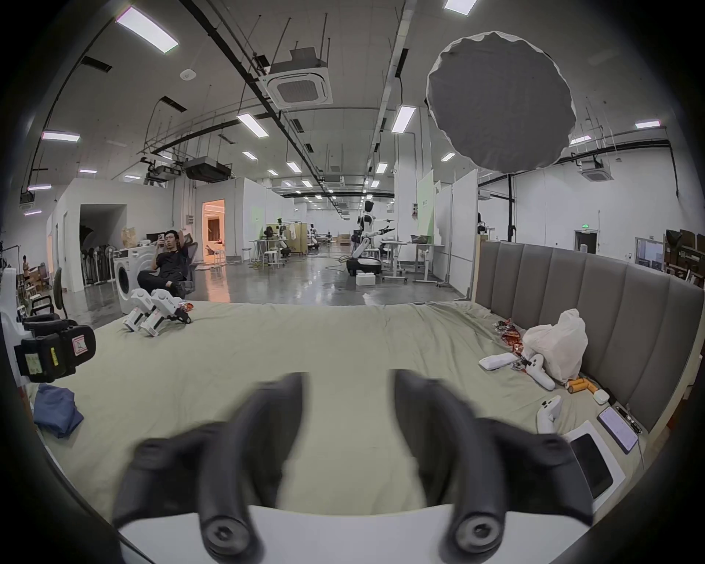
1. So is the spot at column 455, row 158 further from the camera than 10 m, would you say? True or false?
false
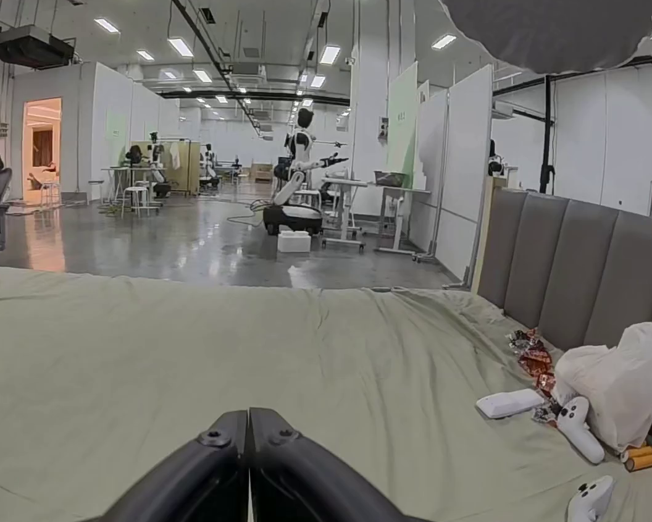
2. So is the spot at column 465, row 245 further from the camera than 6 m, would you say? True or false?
false
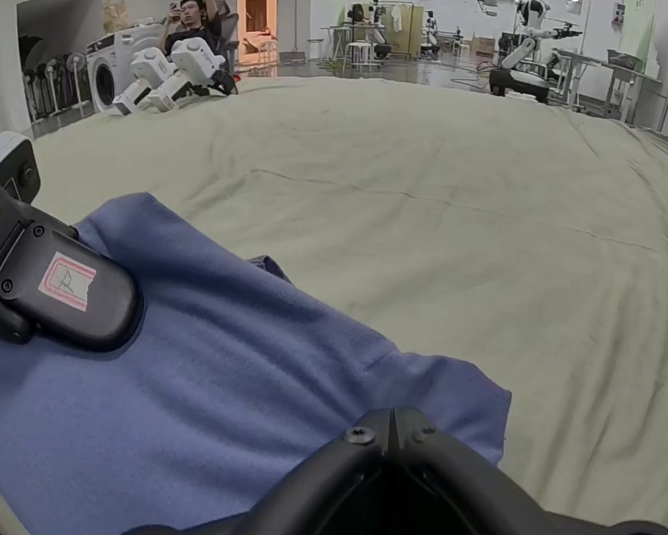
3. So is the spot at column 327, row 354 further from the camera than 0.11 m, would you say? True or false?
true
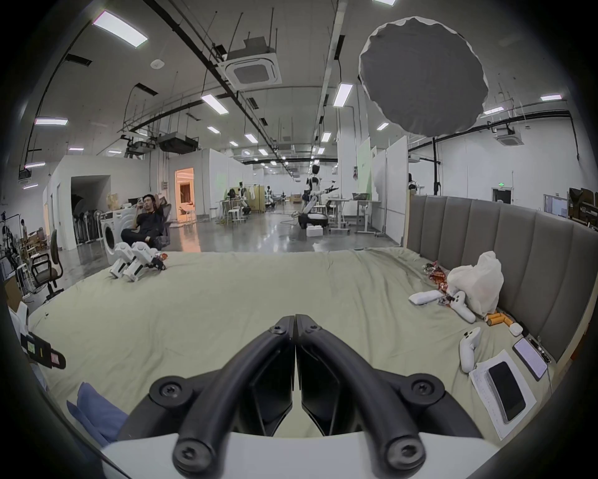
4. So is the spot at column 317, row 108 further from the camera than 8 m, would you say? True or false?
false
